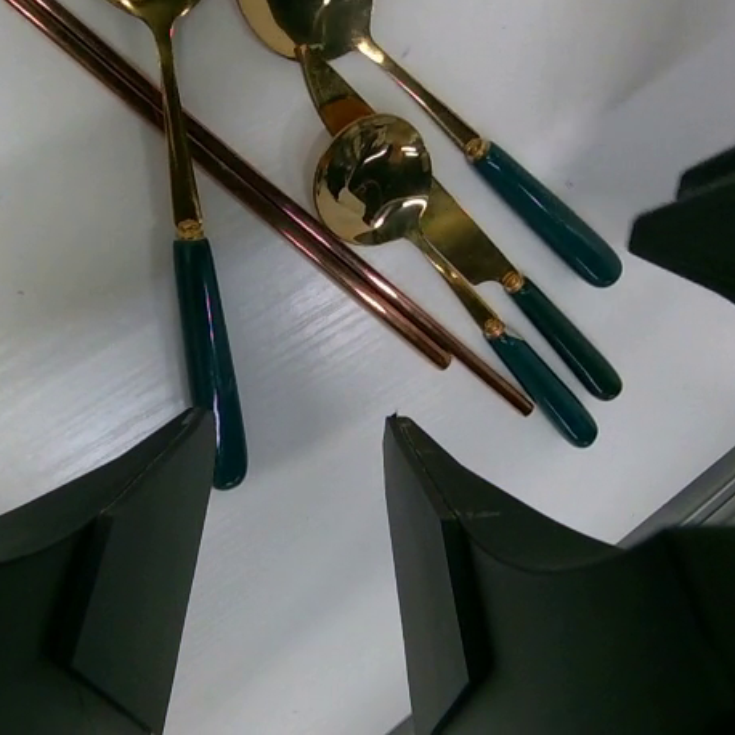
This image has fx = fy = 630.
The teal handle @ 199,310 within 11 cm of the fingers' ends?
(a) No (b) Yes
b
